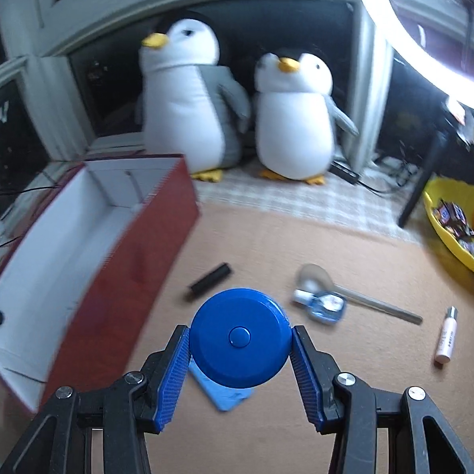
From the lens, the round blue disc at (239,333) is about 11 cm away.
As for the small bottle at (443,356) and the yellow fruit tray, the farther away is the yellow fruit tray.
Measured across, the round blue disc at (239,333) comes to 5 cm.
